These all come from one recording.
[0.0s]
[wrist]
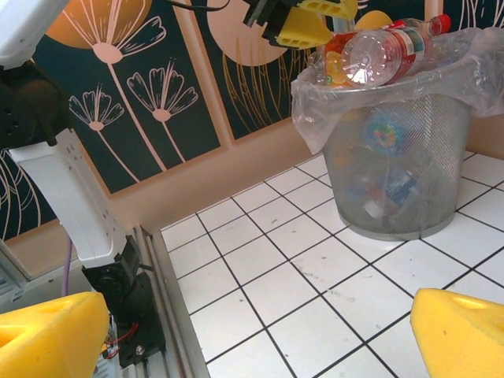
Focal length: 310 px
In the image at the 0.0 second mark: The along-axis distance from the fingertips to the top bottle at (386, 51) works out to 35.7 cm.
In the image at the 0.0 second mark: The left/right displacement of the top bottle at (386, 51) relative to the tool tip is 16.5 cm right.
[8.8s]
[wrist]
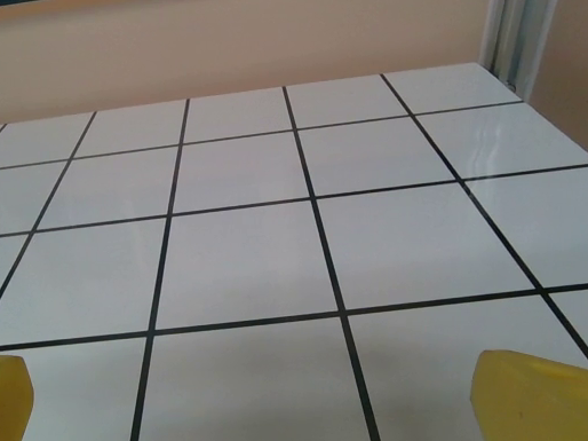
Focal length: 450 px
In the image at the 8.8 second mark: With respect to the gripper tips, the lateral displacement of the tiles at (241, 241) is 0.2 cm left.
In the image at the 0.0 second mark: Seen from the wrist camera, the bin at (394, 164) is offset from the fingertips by 20.2 cm right.
